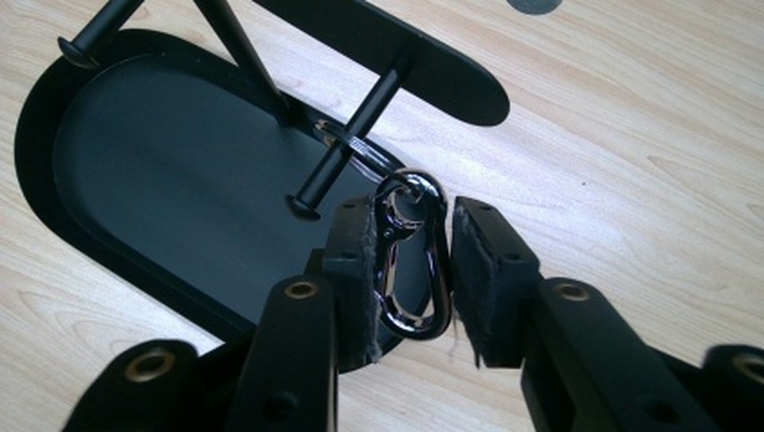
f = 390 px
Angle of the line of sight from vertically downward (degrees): 8°
